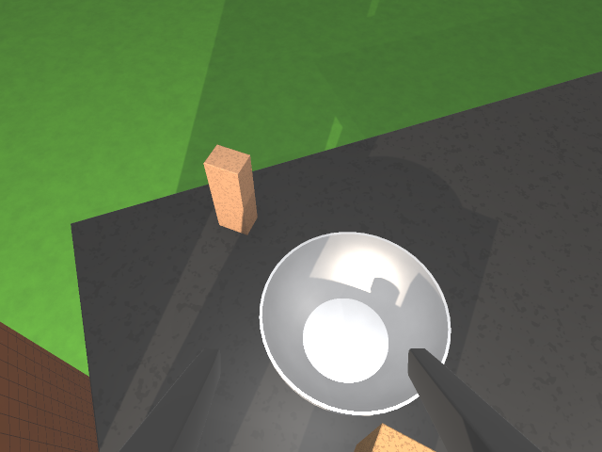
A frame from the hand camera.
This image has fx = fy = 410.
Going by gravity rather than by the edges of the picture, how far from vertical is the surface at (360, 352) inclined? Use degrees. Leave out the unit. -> 90
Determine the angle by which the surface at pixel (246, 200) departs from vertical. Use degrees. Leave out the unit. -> 0
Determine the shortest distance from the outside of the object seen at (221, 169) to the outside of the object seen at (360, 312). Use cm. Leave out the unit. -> 10
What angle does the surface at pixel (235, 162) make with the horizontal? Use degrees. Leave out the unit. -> 0
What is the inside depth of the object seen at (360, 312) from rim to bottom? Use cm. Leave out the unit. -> 9
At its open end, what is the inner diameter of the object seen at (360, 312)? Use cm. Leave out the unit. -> 20
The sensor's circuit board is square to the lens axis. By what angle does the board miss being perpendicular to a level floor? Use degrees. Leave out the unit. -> 56
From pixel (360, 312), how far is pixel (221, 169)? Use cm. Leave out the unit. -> 25
